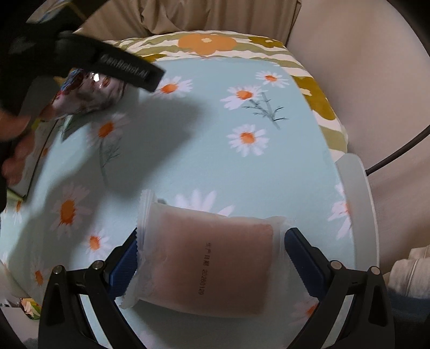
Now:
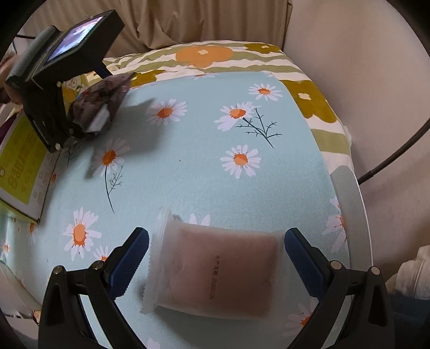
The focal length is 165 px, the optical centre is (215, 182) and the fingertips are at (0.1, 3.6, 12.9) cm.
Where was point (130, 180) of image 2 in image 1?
[129, 151]
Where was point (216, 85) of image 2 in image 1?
[223, 68]
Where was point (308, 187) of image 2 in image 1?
[314, 171]
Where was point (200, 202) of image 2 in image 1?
[205, 177]
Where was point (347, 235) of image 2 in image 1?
[352, 223]
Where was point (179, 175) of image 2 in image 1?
[183, 149]
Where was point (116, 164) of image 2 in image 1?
[114, 135]
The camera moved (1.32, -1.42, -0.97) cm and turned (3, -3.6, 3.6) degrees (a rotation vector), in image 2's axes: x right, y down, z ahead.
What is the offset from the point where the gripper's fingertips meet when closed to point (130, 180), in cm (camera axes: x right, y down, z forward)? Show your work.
In image 1: (129, 151)
Lens distortion: too large to triangulate
Estimated depth: about 16.0 cm
Right of the camera: about -9.0 cm
Down from the camera: about -0.3 cm
Offset = (right, down, depth) - fingertips = (-9.0, -0.3, 16.0) - (0.1, 3.6, 12.9) = (-9.1, -3.9, 3.1) cm
Between the fingers? no
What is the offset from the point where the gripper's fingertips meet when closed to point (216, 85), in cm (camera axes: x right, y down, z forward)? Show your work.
In image 1: (223, 68)
Lens distortion: large, but it has little effect on this depth
With the camera's turn undone = (223, 68) rotated by (-3, 3.6, -3.6) degrees = (226, 79)
Parallax in x = 226 - 216 = 10 px
Pixels from centre = 226 - 215 = 11 px
Depth = (focal length * move right - pixels from centre * move ahead) / parallax = (165 * 1.32 - 11 * (-0.97)) / 10 = (217.8 - (-10.67)) / 10 = 228.47 / 10 = 22.8 cm
Right of the camera: about 0.2 cm
Down from the camera: about -15.3 cm
Offset = (right, down, depth) - fingertips = (0.2, -15.3, 22.8) - (0.1, 3.6, 12.9) = (0.1, -18.9, 9.9) cm
Between the fingers? no
